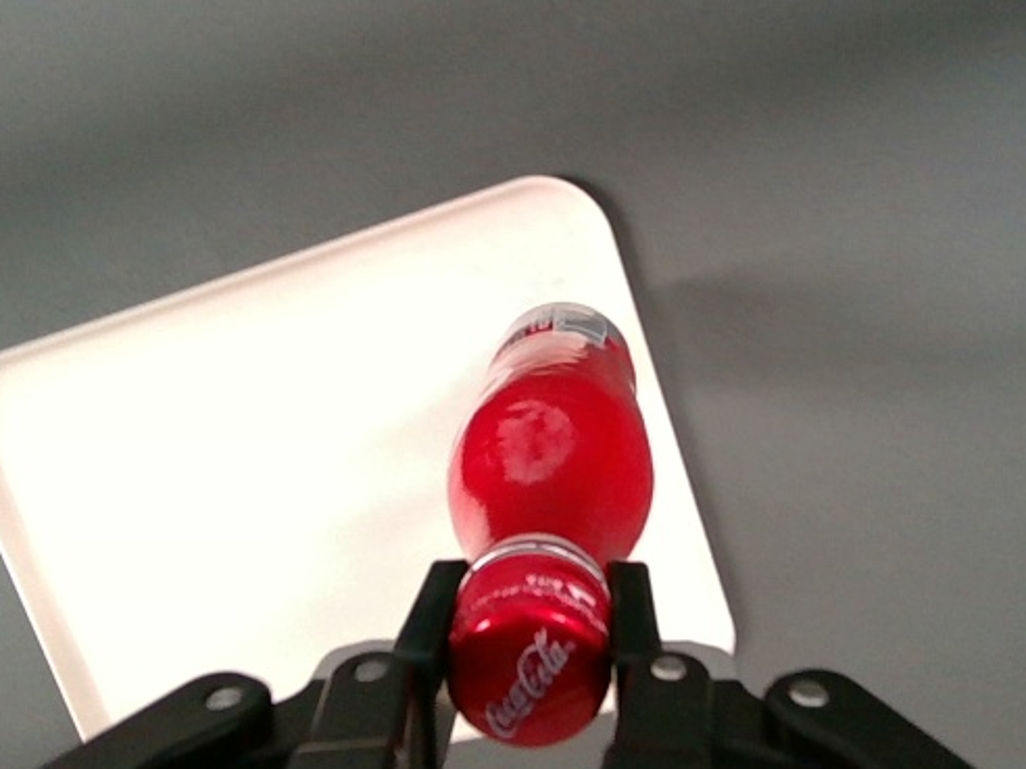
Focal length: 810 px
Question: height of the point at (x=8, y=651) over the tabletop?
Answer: Measured up from the tabletop, the point at (x=8, y=651) is at 0.0 cm.

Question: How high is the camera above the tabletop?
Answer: The lens's height over the tabletop is 37.1 cm.

